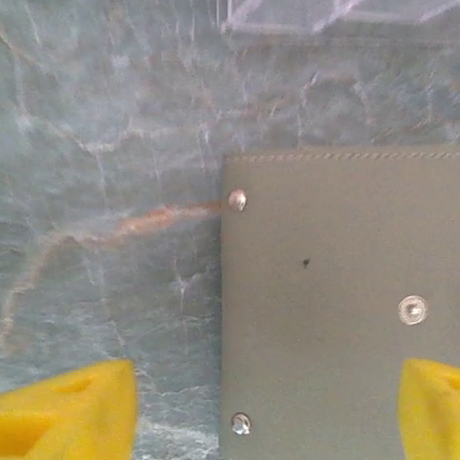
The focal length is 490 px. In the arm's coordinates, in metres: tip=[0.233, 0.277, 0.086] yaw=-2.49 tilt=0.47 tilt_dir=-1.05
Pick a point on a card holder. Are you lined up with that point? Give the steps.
Card holder: pixel (349, 303)
Where the gripper would land: (254, 312)
Gap right in the image ≈ 0.030 m
Gap up in the image ≈ 0.003 m
Image right, in the arm's axes = (cos(yaw), sin(yaw)) = (cos(-2.49), sin(-2.49)) = (-0.795, -0.606)
Image up, in the arm's axes = (-sin(yaw), cos(yaw)) = (0.606, -0.795)
Move = gap right · image right + gap up · image up = 0.030 · (-0.795, -0.606) + 0.003 · (0.606, -0.795) = (-0.022, -0.021) m
Goal = tip + move = (0.233, 0.277) + (-0.022, -0.021) = (0.211, 0.256) m
Distance to move = √((-0.022)² + (-0.021)²) = 0.030 m
Lined up (within 0.02 m)? 0.030 ≥ 0.02, so no
